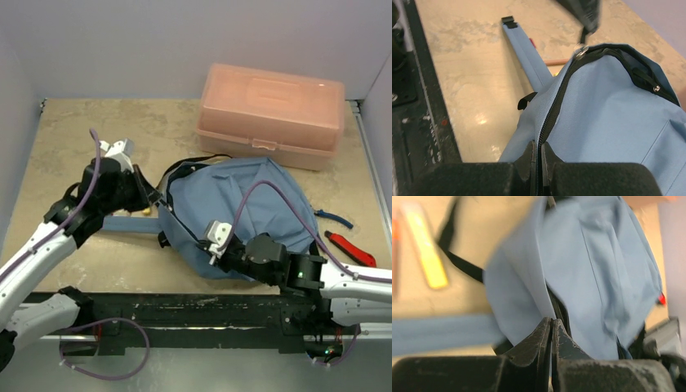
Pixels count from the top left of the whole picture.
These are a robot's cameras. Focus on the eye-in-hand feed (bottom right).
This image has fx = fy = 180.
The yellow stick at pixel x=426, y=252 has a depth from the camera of 10 in.
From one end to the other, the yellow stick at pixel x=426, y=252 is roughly 5 in.
